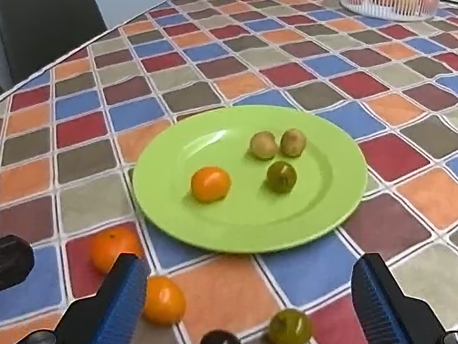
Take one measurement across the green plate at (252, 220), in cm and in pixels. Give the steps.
Physical span ≈ 21.4 cm
Edge pixels: (133, 179), (366, 179)
Span in the image = 366 - 133 = 233 px
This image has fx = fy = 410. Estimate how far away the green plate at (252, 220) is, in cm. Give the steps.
Distance = focal length · physical span / span in the image = 410 · 21.4 / 233 = 37.7 cm
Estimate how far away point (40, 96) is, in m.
0.581
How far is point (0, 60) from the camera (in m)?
1.043
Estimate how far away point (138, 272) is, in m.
0.118
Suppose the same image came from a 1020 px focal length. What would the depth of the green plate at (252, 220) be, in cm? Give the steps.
Distance = focal length · physical span / span in the image = 1020 · 21.4 / 233 = 93.7 cm
